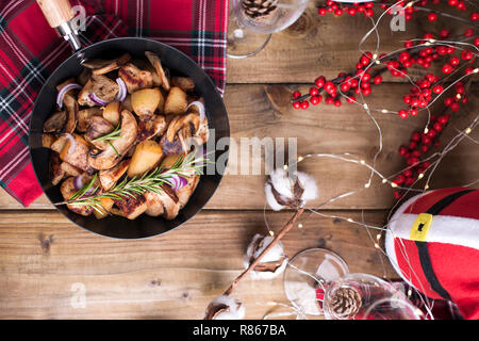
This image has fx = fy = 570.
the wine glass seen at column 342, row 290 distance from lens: 713 mm
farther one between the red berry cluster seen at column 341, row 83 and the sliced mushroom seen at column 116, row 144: The red berry cluster
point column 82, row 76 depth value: 663 mm
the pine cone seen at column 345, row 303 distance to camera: 704 mm
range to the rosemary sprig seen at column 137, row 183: 655 mm
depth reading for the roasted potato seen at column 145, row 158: 658 mm
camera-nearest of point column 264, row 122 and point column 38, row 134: Point column 38, row 134
